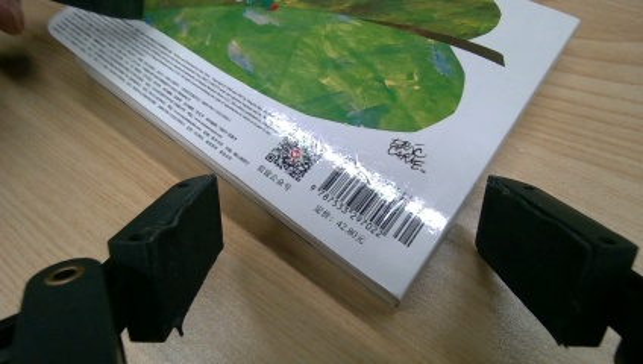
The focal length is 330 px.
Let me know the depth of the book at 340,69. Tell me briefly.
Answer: Somewhere near 125 mm.
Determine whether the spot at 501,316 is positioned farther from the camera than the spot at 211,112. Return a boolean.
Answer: false
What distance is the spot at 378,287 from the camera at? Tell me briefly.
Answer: Looks like 95 mm.
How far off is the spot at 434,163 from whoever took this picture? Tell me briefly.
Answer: I'd say 97 mm.
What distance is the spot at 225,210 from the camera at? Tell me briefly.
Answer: I'd estimate 124 mm.
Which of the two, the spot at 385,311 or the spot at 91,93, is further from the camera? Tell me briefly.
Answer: That's the spot at 91,93.
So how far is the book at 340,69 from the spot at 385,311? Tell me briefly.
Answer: My estimate is 88 mm.
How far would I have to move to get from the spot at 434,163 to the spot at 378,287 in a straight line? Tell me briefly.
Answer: approx 40 mm
